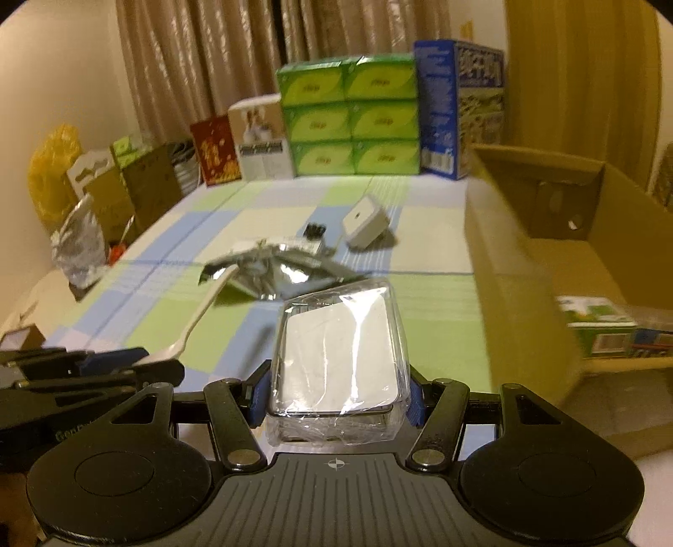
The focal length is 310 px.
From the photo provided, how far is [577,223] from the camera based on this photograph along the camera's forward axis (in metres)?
0.345

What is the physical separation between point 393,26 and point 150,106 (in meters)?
1.467

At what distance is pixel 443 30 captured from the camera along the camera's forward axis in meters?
1.013

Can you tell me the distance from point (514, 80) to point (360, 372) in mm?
739

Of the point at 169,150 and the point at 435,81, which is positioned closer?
the point at 435,81

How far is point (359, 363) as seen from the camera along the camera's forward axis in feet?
0.392

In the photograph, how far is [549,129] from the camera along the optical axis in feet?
1.790

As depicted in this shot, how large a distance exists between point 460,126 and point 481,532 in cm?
60.2

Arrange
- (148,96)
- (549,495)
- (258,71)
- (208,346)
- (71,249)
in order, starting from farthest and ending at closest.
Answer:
(148,96) > (258,71) > (71,249) > (208,346) > (549,495)

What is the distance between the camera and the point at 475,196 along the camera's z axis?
0.985 ft

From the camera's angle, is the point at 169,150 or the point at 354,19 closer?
the point at 354,19

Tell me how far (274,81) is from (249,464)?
5.370 ft

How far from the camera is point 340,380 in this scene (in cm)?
11.7

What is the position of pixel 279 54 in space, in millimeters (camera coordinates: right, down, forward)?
(-267, -1126, 1175)

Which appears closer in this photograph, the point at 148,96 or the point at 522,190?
the point at 522,190

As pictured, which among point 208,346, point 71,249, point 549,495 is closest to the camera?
point 549,495

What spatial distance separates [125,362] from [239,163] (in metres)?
0.587

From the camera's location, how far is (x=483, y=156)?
0.329 m

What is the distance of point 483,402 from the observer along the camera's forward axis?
0.083 metres

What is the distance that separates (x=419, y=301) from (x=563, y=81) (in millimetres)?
673

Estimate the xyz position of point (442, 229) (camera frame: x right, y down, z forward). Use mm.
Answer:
(152, -87, 424)

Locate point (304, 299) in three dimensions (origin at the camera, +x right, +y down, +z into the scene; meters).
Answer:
(-0.015, 0.004, 0.149)

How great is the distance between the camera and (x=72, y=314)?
37.9 cm
